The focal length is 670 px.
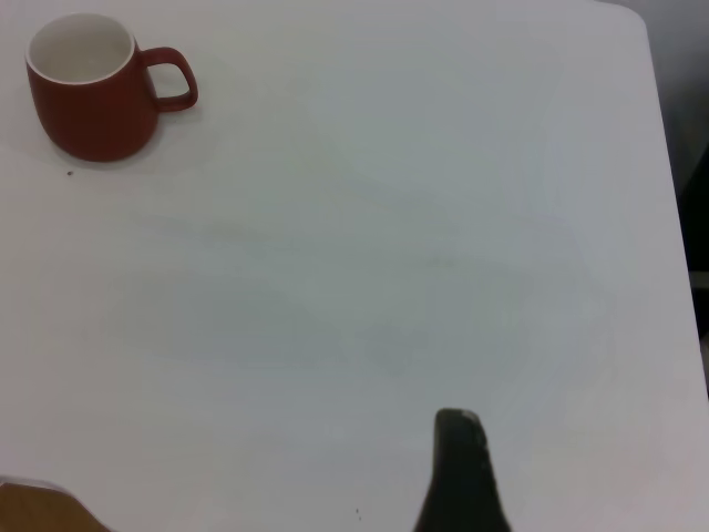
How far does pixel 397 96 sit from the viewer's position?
0.63 meters

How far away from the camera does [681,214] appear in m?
0.78

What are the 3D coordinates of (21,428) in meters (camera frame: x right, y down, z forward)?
(-0.218, 0.105, 0.454)

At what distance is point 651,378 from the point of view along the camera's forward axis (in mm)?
506

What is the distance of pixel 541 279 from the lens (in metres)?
0.54

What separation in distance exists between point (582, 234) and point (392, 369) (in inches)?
8.15

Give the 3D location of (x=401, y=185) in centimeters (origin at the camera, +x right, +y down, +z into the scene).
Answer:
(4.6, -7.4, 58.0)

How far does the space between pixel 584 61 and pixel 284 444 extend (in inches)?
18.84

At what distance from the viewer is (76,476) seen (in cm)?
44.2

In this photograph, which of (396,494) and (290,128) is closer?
(396,494)

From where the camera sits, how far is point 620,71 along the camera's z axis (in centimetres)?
67.1

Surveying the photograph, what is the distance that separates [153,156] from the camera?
1.890 feet

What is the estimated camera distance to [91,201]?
21.63 inches

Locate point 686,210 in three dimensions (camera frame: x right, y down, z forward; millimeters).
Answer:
(385, -70, 776)

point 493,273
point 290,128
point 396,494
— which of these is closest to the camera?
point 396,494

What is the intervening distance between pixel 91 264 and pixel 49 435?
13.3cm

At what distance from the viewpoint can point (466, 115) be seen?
627 mm

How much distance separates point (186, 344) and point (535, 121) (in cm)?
37.5

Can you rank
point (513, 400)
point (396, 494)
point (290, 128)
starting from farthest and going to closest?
point (290, 128)
point (513, 400)
point (396, 494)

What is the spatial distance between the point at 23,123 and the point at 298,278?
28.0 centimetres

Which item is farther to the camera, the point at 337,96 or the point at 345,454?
the point at 337,96

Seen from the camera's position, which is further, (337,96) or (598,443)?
(337,96)

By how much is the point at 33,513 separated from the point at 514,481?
31.3 cm
